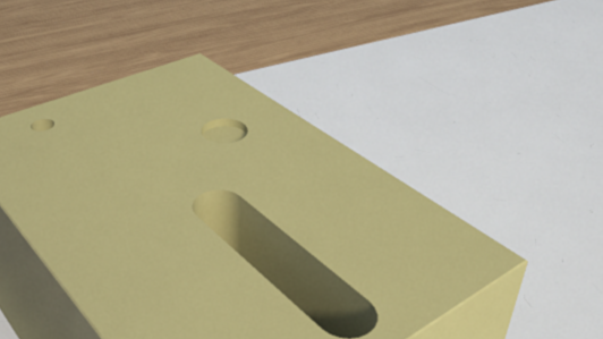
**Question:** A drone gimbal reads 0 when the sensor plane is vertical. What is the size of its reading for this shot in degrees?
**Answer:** 35°

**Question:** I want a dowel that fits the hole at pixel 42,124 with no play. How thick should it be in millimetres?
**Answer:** 8 mm

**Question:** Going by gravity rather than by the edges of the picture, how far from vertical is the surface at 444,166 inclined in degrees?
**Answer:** 90°

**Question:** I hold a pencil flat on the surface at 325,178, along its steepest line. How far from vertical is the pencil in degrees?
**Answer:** 90°

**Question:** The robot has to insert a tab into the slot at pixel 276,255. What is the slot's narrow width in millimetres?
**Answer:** 16 mm

